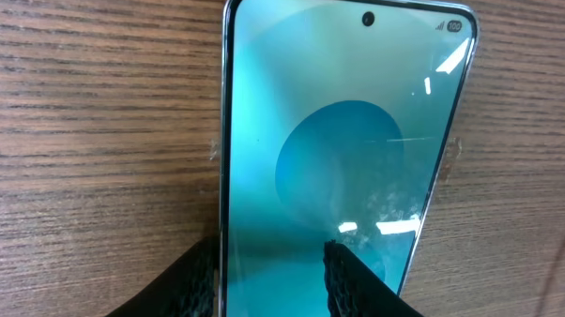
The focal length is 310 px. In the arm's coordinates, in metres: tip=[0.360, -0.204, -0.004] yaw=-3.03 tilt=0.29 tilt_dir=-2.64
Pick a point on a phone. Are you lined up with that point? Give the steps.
Phone: at (347, 60)
Going straight down, the gripper lands at: (271, 254)
Error right in the picture ≈ 0.020 m
Error up in the picture ≈ 0.059 m
Picture right, in the arm's axes = (cos(yaw), sin(yaw)) = (cos(-3.03), sin(-3.03)) = (-0.994, -0.111)
Picture up, in the arm's axes = (-sin(yaw), cos(yaw)) = (0.111, -0.994)
Move = error right · picture right + error up · picture up = 0.020 · (-0.994, -0.111) + 0.059 · (0.111, -0.994) = (-0.013, -0.061) m
New position = tip + move = (0.360, -0.204) + (-0.013, -0.061) = (0.347, -0.265) m
Length of the move = √((-0.013)² + (-0.061)²) = 0.062 m
Lined up (within 0.02 m)? 0.062 ≥ 0.02, so no
